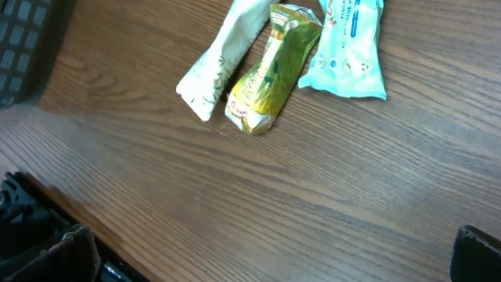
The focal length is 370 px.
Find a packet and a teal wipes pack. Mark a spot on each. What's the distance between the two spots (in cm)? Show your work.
Packet: pixel (264, 88), depth ≈ 37.0 cm
Teal wipes pack: pixel (344, 71), depth ≈ 35.9 cm
Difference across the image ≈ 8.0 cm
Depth difference = 37.0 - 35.9 = 1.1 cm
Distance = √(difference across the image² + depth difference²) = √(8.0² + 1.1²) = 8.1 cm
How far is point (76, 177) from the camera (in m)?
0.534
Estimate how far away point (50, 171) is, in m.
0.559
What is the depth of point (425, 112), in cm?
34.9
